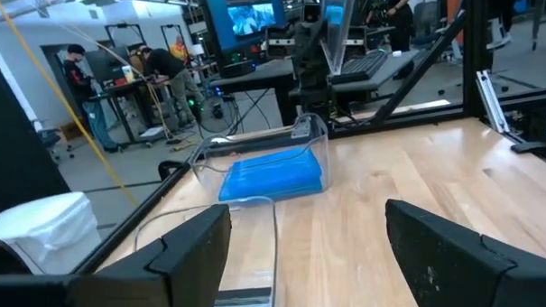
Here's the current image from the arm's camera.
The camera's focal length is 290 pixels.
Prompt: What's the camera depth reading for the spot at pixel (440, 79)? Reply in plain English.
Response: Estimated at 3.70 metres.

Prompt: Between the spot at pixel (522, 206) and the spot at pixel (299, 263), how far is it? Reply in plain English.
Response: It's about 0.32 metres.

Prompt: In this picture, how far from the camera is the spot at pixel (522, 206)? Reply in plain English.
Response: It's 0.39 metres away.

Prompt: Report the point-to-point distance between the spot at pixel (255, 89) and the spot at pixel (273, 66). Reply in plain English.
Response: About 0.17 metres, straight-line.

Prompt: Which has the larger distance to the camera, the spot at pixel (6, 169) or the spot at pixel (299, 263)? Reply in plain English.
Response: The spot at pixel (6, 169) is the farther one.

Prompt: Is the spot at pixel (70, 52) more in the foreground than the spot at pixel (273, 66)?
Response: No.

Prompt: How far are the spot at pixel (6, 169) and the spot at pixel (440, 79) from each other? Reply in plain English.
Response: 4.52 metres

Prompt: Say the depth of the spot at pixel (255, 89). Reply in plain English.
Response: The camera is 1.31 metres from the spot at pixel (255, 89).

